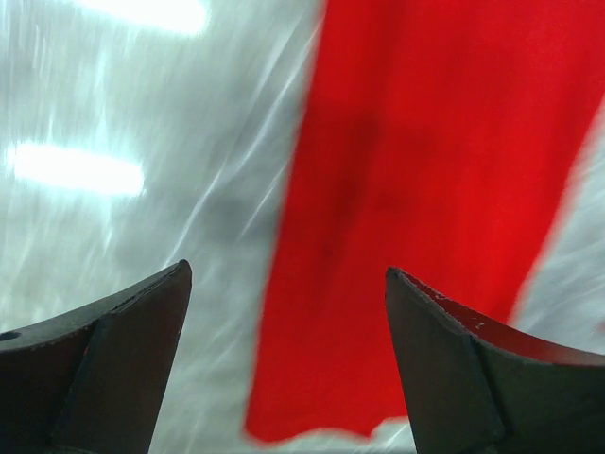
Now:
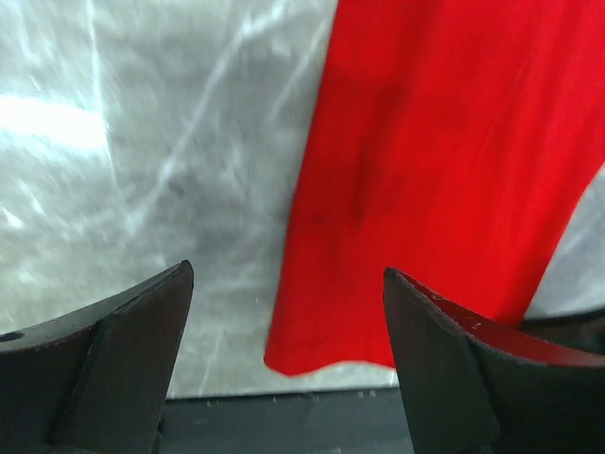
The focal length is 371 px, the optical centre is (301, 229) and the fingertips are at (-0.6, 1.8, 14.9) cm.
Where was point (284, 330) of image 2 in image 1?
[265, 390]
